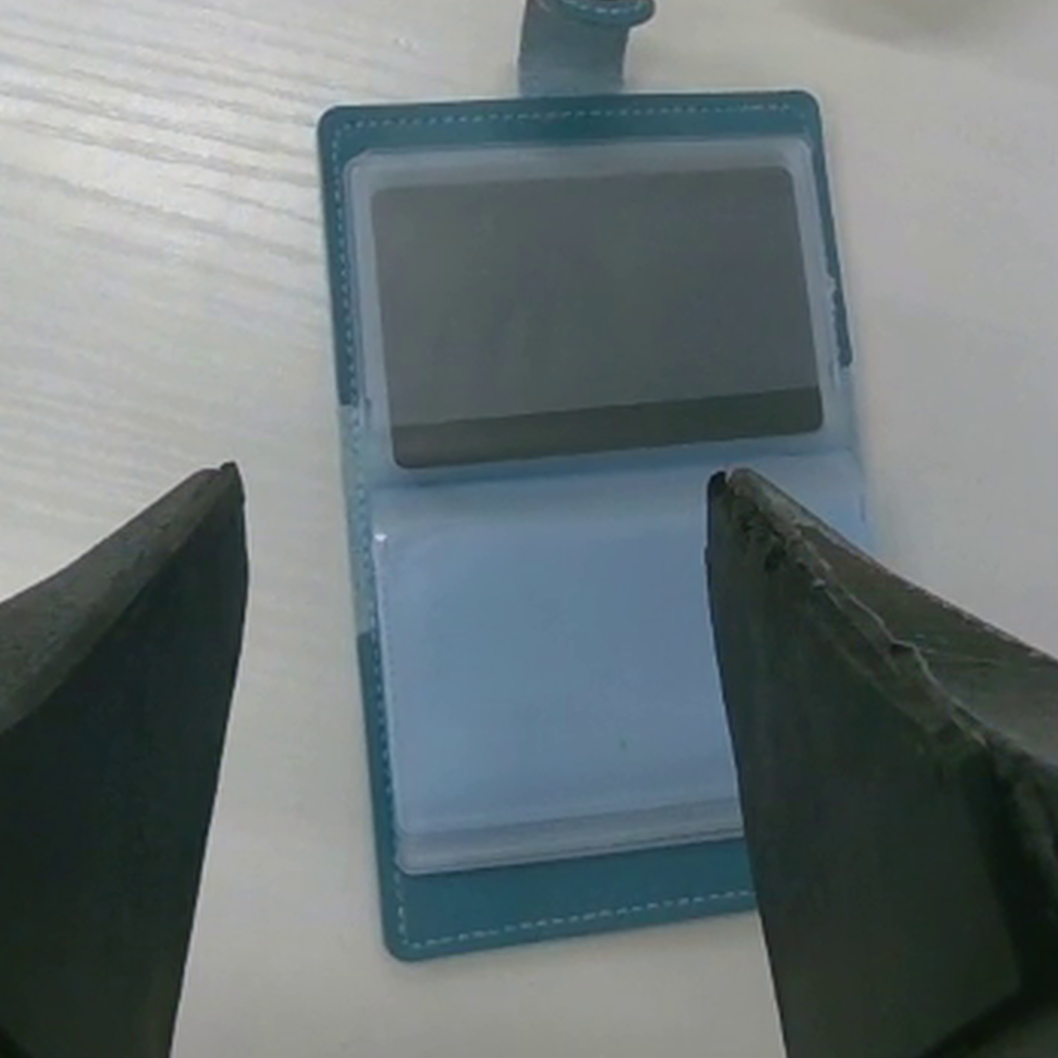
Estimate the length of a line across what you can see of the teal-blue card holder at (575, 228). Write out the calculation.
Real size ≈ 10.1 cm
Edge pixels: (347, 483), (853, 442)
Size in the image = √((853 − 347)² + (483 − 442)²) = 508 px
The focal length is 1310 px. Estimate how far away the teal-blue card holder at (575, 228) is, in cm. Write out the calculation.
Depth = focal length × real size / size in the image = 1310 × 10.1 / 508 = 26.0 cm
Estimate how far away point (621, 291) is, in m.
0.255
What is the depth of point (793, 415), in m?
0.259
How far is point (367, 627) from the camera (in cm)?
23.8
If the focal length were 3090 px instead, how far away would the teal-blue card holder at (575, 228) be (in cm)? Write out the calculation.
Depth = focal length × real size / size in the image = 3090 × 10.1 / 508 = 61.4 cm
